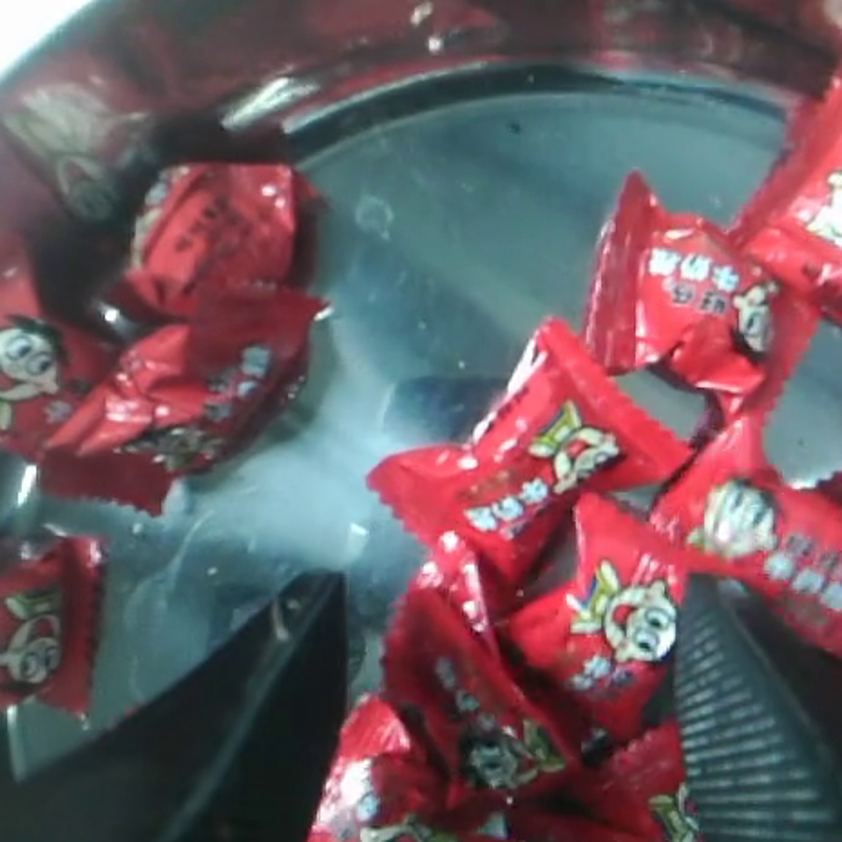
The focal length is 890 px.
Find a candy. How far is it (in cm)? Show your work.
Location: (565, 435)
Endpoints: (452, 531), (617, 389)
Apparent span = √((617 - 452)² + (531 - 389)²) = 218 px
Physical span ≈ 3.2 cm
Depth = focal length × physical span / apparent span = 890 × 3.2 / 218 = 13.1 cm
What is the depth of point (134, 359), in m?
0.127
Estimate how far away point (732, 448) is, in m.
0.132
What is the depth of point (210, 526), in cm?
14.7
